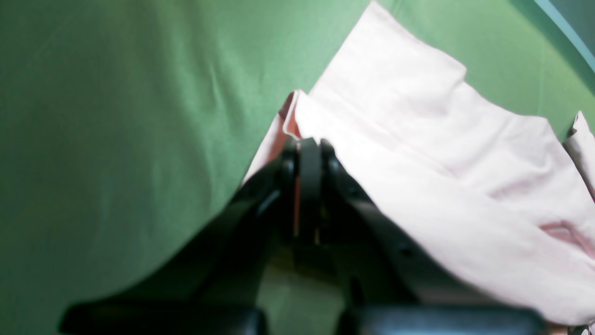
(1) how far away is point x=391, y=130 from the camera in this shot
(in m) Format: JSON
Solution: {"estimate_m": 0.262}
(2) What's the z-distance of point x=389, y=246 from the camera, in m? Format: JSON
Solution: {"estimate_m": 0.064}
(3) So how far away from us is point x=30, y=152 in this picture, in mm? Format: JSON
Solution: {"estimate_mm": 171}
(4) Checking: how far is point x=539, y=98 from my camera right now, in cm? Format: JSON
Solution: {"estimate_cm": 35.2}
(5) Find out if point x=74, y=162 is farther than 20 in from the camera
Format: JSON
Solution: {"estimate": false}
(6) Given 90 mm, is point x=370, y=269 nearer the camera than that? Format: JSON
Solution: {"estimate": true}
